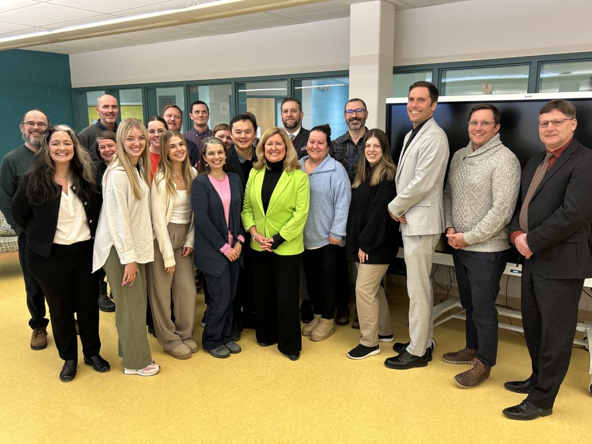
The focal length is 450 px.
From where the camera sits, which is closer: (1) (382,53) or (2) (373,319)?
(2) (373,319)

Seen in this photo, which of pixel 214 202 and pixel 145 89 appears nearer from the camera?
pixel 214 202

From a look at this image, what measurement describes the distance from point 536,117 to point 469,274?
1.16 m

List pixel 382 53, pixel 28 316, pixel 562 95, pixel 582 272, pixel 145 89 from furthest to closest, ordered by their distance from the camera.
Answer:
pixel 145 89 → pixel 382 53 → pixel 28 316 → pixel 562 95 → pixel 582 272

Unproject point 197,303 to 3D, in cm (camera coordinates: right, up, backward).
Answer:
(-96, -79, -439)

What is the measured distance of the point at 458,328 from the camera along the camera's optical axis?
12.5 ft

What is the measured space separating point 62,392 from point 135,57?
714cm

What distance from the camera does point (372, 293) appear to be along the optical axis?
3.26m

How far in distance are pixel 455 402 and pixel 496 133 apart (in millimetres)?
1685

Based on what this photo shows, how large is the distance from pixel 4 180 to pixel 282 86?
4709 mm

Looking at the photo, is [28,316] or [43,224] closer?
[43,224]

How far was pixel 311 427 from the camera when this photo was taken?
2.48 meters

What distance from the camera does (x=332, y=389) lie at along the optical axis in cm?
285

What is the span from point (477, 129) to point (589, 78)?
2802 millimetres

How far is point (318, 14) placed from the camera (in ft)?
19.6

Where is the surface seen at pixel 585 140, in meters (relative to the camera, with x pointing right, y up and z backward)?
(1.85, 0.52, -2.88)

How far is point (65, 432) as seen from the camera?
2.46 metres

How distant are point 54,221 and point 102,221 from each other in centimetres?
27

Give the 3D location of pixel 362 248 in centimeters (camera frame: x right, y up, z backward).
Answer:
(47, -19, -320)

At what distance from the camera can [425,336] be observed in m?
3.09

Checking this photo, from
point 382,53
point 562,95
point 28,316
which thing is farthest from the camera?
point 382,53

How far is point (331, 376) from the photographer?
3.02m

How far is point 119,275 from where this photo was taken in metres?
2.84
